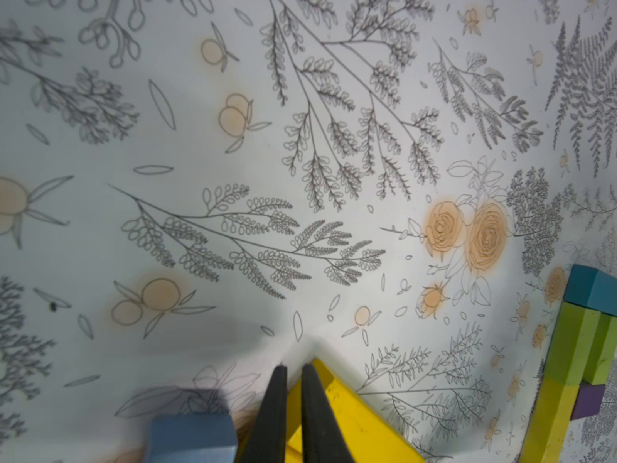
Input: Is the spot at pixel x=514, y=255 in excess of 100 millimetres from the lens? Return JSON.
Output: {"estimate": true}
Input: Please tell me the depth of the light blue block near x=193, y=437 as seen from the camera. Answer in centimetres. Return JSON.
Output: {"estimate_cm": 8.6}
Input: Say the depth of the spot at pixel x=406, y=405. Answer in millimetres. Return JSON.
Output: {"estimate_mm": 155}
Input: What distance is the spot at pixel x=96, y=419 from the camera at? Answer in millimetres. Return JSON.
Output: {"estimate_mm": 80}
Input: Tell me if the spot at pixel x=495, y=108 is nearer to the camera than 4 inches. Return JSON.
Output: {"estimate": false}
